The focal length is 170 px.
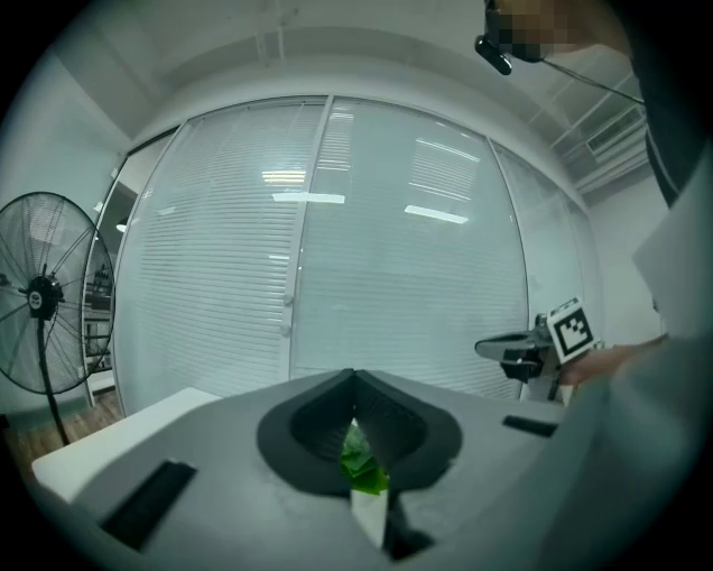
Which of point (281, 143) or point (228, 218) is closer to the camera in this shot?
point (228, 218)

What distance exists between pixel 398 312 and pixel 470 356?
14.04 inches

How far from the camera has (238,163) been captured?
56.7 cm

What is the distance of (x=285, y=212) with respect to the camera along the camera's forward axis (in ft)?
1.826

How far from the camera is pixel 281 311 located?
0.509 metres

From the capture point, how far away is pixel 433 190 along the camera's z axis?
0.637m

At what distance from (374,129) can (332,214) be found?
1.819 feet

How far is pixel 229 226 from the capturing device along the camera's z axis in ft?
1.732

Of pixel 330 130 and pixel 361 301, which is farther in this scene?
pixel 330 130

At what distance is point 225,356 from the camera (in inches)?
18.33

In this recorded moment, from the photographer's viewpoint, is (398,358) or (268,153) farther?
(268,153)

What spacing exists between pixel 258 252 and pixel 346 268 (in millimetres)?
310

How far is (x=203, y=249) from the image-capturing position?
505 mm

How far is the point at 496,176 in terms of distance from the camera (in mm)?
720

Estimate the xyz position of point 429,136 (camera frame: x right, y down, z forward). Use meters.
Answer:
(0.394, -0.808, 0.694)

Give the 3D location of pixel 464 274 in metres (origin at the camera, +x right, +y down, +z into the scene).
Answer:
(0.427, -0.045, 0.600)

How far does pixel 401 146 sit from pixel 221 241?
2.891ft

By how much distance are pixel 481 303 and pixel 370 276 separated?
47.4 cm

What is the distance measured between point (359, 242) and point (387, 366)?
16.85 inches

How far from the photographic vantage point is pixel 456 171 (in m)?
0.675

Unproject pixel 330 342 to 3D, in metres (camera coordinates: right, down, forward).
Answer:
(-0.084, 0.182, 0.516)
